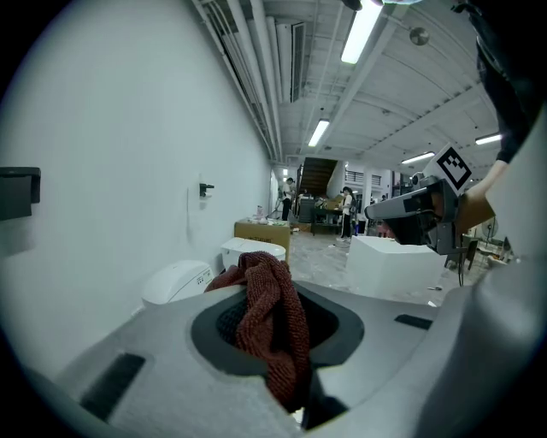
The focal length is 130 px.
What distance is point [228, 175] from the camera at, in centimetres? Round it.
153 cm
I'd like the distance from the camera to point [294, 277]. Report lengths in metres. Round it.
1.67 m
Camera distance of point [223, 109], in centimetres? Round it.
111 cm
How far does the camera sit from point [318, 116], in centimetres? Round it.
223 cm
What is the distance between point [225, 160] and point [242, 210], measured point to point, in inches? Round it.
38 in
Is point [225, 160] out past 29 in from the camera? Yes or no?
Yes
